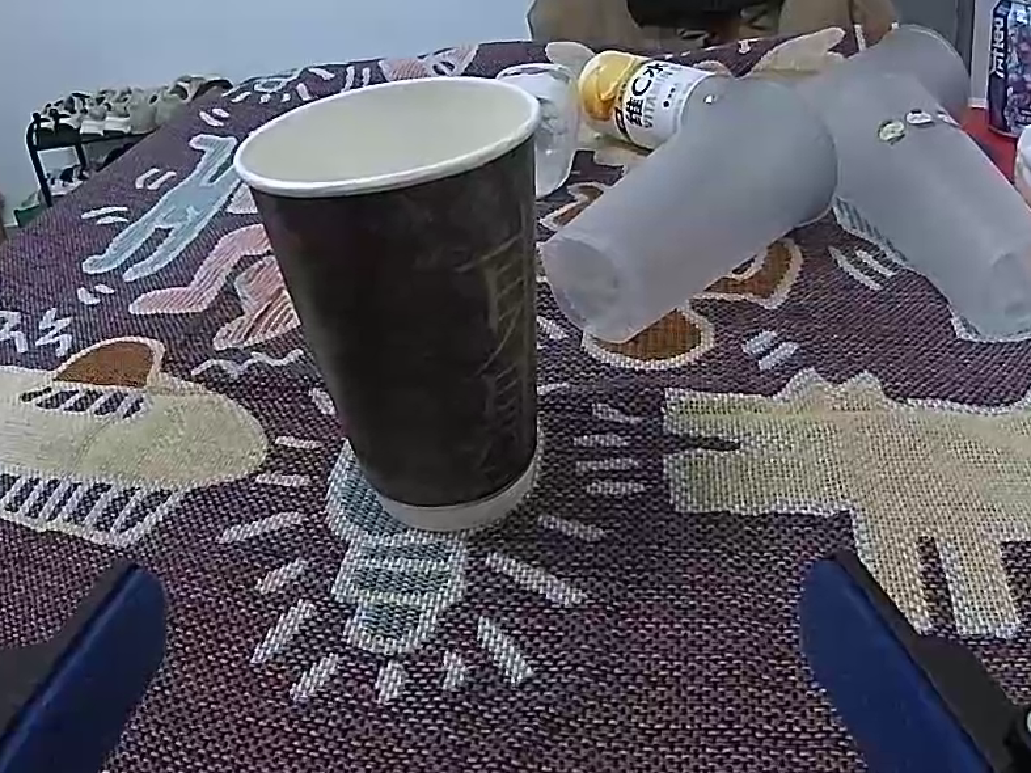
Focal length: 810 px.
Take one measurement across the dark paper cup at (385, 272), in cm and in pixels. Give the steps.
Physical size ~ 13.9 cm
Edge pixels: (384, 504), (387, 84)
Apparent size = sqrt((387 - 384)**2 + (504 - 84)**2) = 420 px
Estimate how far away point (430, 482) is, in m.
0.25
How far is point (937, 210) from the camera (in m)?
0.33
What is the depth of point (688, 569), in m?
0.24
